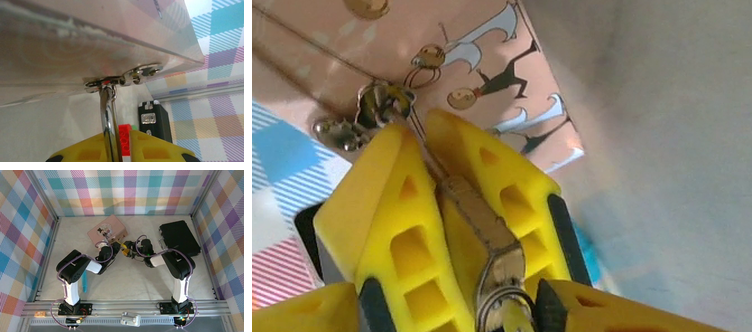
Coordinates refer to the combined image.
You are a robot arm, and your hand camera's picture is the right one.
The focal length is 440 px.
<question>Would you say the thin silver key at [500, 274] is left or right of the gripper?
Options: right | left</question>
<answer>right</answer>
